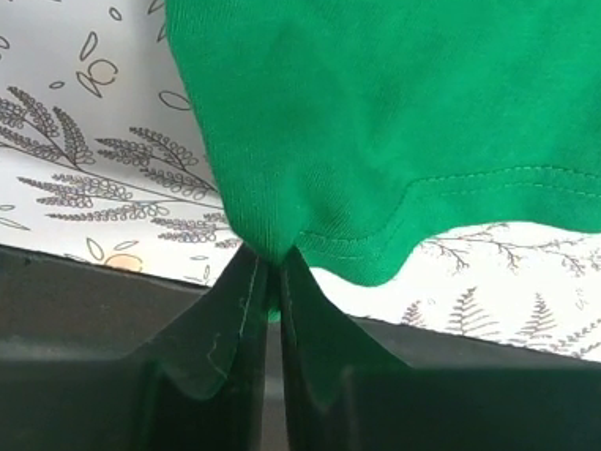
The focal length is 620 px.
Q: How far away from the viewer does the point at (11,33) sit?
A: 11.2 centimeters
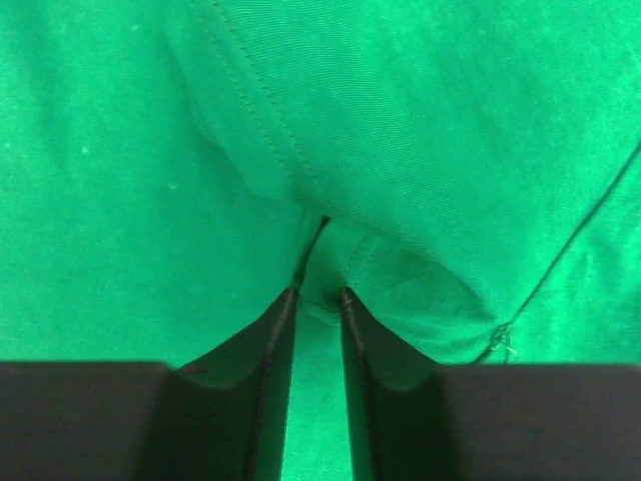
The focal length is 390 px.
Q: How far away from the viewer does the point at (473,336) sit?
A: 15.3 centimeters
